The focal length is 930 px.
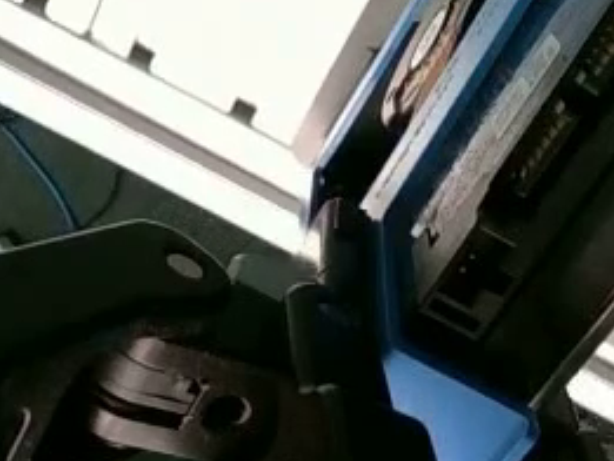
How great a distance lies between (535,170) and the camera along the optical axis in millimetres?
126

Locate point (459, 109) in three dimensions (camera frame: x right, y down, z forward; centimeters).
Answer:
(2.4, -1.9, 15.1)

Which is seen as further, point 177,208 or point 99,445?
point 177,208

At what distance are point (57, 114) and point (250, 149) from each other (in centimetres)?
7.1

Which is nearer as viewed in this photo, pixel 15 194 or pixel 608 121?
pixel 608 121

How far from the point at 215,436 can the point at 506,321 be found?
0.045m

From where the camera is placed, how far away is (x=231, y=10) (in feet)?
1.062

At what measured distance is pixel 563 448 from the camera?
126 millimetres

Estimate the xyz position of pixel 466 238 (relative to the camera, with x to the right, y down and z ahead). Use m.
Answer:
(0.022, 0.001, 0.128)

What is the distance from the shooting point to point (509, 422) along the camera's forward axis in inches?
4.94

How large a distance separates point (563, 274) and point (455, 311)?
16 mm

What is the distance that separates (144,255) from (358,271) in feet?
0.137

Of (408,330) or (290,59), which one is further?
(290,59)

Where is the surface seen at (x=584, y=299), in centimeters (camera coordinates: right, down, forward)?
(3.8, 1.0, 12.7)

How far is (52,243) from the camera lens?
10.4 centimetres

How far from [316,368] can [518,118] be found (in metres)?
0.047

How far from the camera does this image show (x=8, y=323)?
8.9 centimetres

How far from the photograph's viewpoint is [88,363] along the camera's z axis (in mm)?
100

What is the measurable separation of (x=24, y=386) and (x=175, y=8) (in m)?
0.254

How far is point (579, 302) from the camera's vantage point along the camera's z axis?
5.01 inches

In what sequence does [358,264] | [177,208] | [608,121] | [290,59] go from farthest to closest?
[177,208] > [290,59] > [358,264] > [608,121]

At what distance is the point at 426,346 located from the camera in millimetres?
131

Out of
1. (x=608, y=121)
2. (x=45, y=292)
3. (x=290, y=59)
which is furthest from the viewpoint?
(x=290, y=59)
